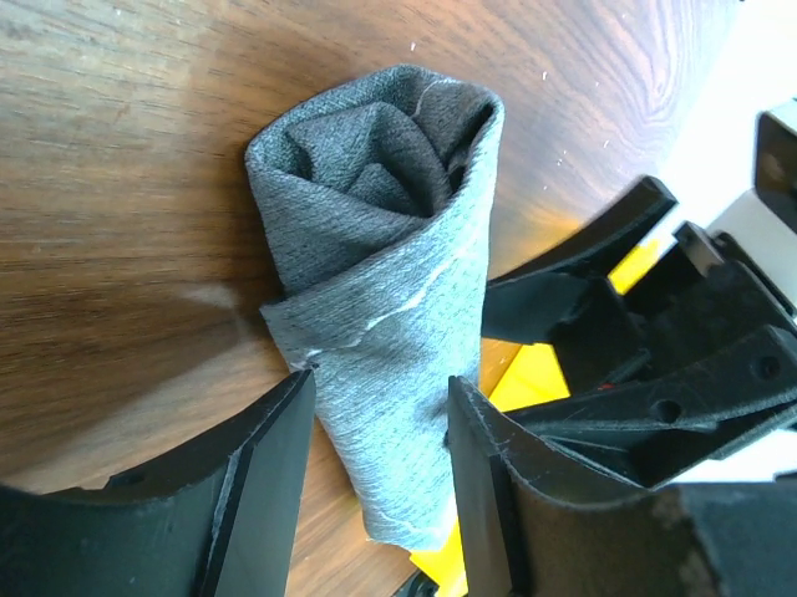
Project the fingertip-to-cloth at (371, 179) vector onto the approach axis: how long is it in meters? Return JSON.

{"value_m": 0.033}

